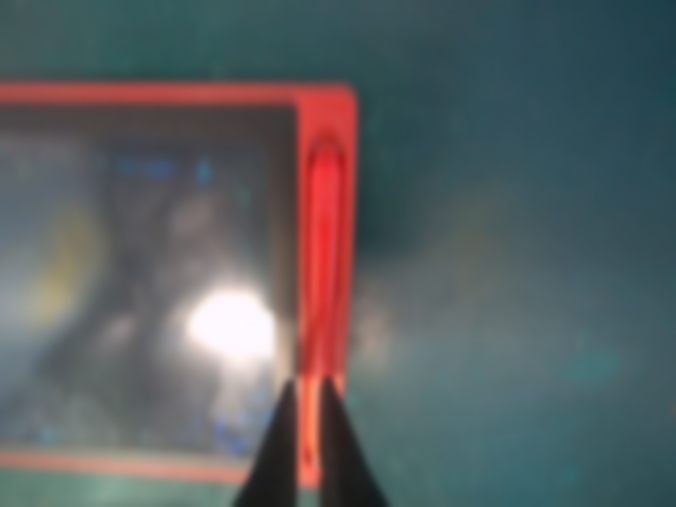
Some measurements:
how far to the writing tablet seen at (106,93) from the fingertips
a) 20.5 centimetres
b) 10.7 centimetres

b)

